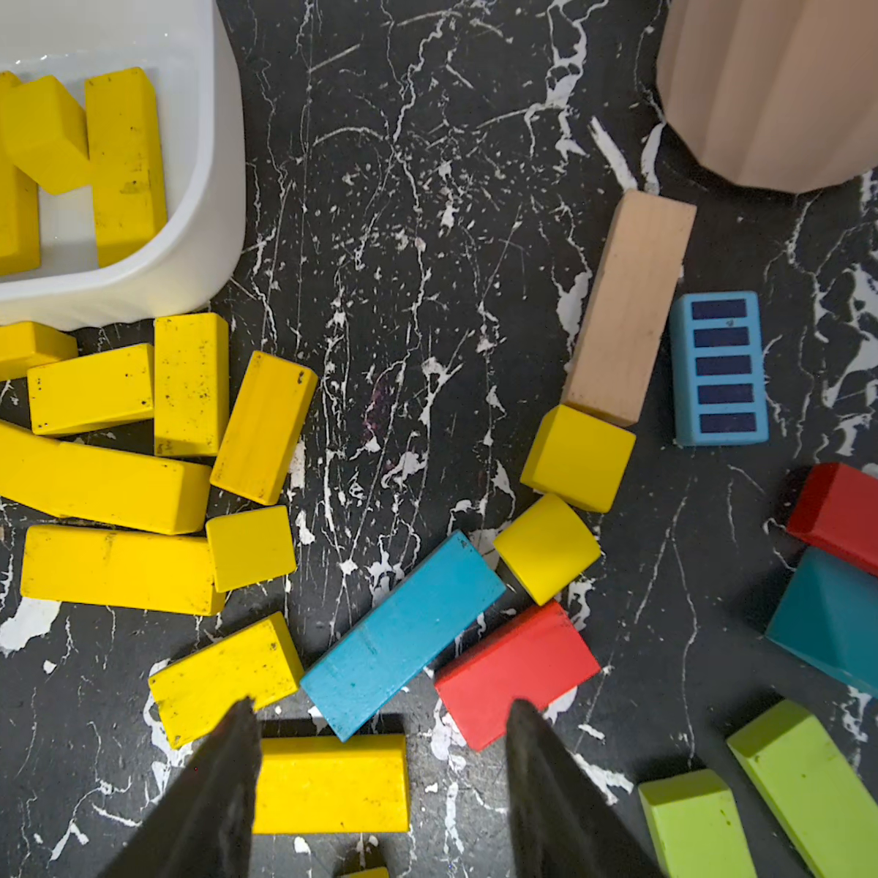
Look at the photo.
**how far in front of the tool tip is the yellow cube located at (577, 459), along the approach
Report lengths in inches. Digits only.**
4.0

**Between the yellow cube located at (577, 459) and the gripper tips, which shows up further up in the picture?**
The yellow cube located at (577, 459)

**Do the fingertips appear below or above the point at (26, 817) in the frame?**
Above

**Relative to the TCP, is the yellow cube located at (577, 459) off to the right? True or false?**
True

